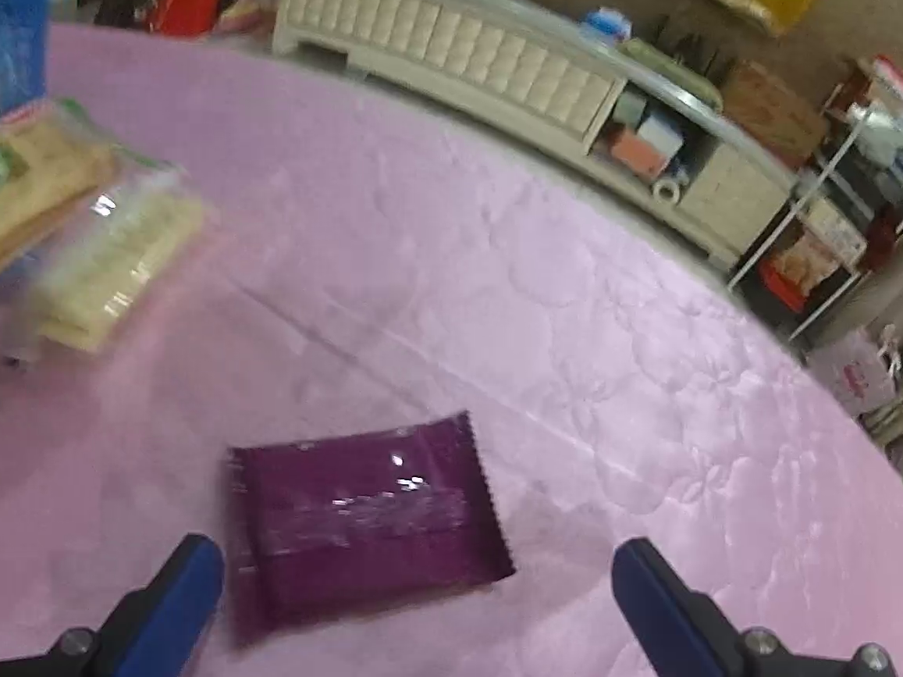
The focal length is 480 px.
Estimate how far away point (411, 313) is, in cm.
18.6
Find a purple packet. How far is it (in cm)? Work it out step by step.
Position in the image: (367, 519)
Edge pixels: (350, 437), (379, 605)
Span in pixels = √((379 - 350)² + (605 - 437)²) = 170 px
True span ≈ 4.7 cm
Depth = focal length · true span / span in pixels = 480 · 4.7 / 170 = 13.3 cm
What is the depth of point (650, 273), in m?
0.258
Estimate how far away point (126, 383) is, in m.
0.138
